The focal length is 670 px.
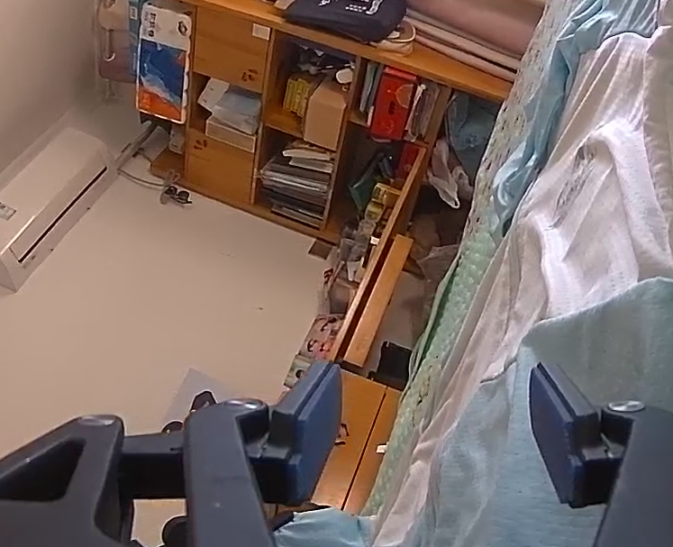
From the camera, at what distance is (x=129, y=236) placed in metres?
2.818

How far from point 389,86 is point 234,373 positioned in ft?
3.888

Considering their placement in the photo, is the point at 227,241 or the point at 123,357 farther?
the point at 227,241

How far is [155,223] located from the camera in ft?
9.475

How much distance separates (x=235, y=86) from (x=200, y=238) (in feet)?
2.186

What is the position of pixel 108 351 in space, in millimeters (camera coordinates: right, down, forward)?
(-858, 300, 2421)

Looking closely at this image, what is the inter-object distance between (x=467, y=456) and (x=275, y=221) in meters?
2.737

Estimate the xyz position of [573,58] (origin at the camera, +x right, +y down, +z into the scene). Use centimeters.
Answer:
(16.6, -15.3, 44.2)

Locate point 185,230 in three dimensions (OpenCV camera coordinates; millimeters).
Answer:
(-663, -180, 2895)

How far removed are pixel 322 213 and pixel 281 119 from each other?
441mm

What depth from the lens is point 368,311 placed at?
2.066m

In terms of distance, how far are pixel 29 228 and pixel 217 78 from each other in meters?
0.981

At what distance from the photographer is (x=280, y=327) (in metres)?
2.633

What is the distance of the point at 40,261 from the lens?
2614 millimetres

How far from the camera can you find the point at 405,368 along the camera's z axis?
205.4 cm

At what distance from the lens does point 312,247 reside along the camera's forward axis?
2943 mm

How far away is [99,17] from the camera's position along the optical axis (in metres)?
3.018

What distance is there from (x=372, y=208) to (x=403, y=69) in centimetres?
54.3

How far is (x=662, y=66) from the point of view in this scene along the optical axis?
0.221 meters

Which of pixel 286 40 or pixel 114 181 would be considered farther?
pixel 114 181

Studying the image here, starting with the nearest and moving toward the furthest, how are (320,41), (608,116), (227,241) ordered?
(608,116) → (320,41) → (227,241)

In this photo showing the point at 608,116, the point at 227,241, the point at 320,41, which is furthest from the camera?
the point at 227,241
